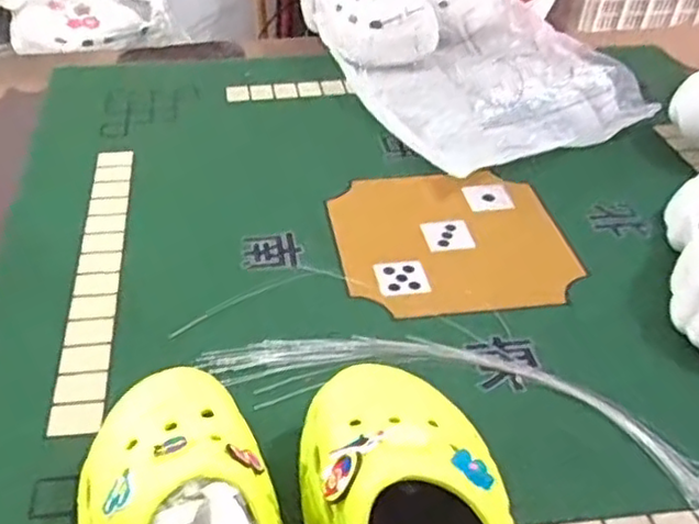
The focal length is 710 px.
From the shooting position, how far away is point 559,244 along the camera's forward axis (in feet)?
2.25

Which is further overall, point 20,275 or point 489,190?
point 489,190

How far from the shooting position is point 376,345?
56.8 centimetres

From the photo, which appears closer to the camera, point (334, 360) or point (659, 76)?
point (334, 360)

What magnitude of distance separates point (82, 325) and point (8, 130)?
15.07 inches

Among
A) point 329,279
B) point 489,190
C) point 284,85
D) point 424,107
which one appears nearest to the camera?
point 329,279

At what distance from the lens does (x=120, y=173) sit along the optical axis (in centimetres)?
76.4

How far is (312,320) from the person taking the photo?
24.03 inches

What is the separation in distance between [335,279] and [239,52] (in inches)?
19.66

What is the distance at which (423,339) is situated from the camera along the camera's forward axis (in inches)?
22.62

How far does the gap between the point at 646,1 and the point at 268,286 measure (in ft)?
7.43

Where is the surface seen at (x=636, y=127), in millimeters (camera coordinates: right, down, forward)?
(320, -149, 834)

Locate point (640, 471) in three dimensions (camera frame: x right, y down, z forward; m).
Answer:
(0.198, 0.145, 0.496)

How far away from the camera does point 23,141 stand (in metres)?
0.83

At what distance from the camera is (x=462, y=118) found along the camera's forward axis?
2.663ft

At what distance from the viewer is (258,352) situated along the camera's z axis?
1.848 ft

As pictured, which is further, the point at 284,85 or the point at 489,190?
the point at 284,85

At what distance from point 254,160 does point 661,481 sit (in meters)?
0.54

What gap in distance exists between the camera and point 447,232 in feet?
2.31

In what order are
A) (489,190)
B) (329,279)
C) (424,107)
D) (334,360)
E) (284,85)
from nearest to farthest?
(334,360) → (329,279) → (489,190) → (424,107) → (284,85)

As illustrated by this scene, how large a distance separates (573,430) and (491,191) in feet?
0.98

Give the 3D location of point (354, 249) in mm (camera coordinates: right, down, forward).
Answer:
(4, -11, 673)

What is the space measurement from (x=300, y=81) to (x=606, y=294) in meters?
0.49
